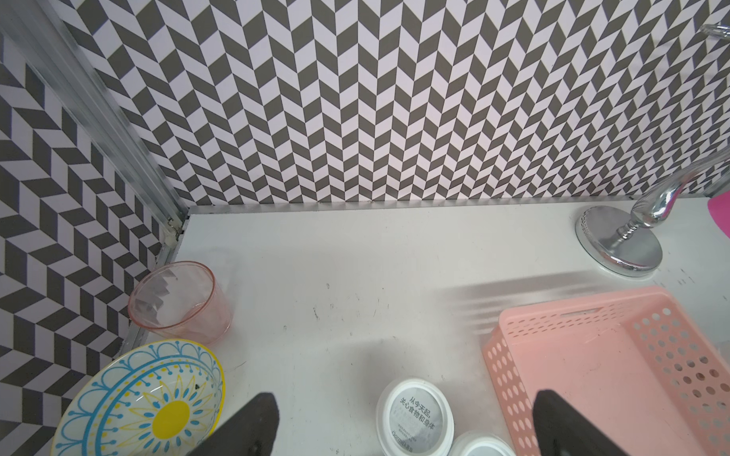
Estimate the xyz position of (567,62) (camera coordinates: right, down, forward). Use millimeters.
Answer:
(290, -221, 369)

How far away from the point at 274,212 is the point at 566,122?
0.517 metres

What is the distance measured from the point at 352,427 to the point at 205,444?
0.268 m

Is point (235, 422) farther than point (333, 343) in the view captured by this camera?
No

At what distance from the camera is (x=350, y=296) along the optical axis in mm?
383

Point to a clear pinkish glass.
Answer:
(177, 300)

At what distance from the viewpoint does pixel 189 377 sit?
29.5 cm

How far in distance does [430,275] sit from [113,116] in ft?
1.519

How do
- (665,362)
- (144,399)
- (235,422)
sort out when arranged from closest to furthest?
(235,422), (144,399), (665,362)

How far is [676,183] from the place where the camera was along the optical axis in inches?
14.92

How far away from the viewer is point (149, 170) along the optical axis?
1.356 ft

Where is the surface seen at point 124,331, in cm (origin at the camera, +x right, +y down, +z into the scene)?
(-32.2, 13.1, 38.1)

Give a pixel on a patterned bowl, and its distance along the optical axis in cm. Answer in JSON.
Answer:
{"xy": [140, 407], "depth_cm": 27.6}

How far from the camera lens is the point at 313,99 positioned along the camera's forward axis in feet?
1.248

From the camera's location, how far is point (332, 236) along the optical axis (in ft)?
1.483

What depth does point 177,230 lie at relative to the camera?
0.471m

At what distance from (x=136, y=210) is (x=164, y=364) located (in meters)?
0.239

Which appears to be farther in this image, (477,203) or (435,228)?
(477,203)

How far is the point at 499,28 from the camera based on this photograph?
1.107 feet
